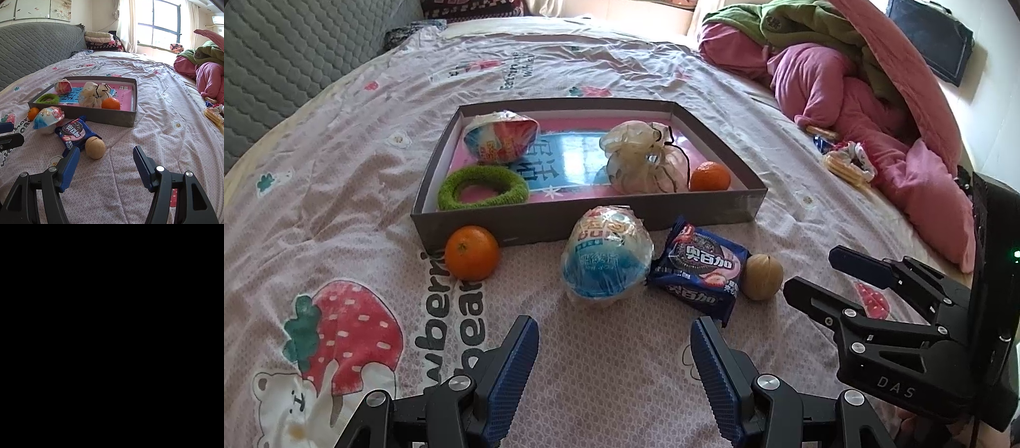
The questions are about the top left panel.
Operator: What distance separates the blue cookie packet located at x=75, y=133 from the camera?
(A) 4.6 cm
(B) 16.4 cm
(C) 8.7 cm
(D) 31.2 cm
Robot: B
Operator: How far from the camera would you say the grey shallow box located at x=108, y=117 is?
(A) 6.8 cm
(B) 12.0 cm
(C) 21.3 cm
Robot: C
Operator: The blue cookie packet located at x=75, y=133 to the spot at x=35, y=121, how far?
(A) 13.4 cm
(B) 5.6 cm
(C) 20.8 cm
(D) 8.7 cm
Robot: D
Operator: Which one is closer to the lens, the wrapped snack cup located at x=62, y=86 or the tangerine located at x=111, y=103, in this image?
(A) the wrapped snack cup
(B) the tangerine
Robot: B
